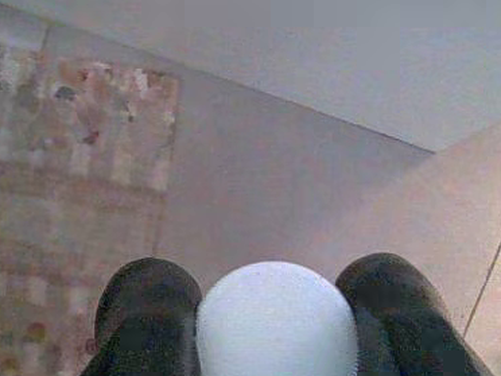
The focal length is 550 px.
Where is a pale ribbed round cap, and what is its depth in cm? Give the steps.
Position in the image: (276, 352)
Edges: (201, 360), (356, 342)
Span in the image = √((356 - 201)² + (360 - 342)²) = 156 px
True span ≈ 2.4 cm
Depth = focal length · true span / span in the image = 550 · 2.4 / 156 = 8.5 cm
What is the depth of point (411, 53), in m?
0.370
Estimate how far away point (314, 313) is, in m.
0.087
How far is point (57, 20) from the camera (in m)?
0.638
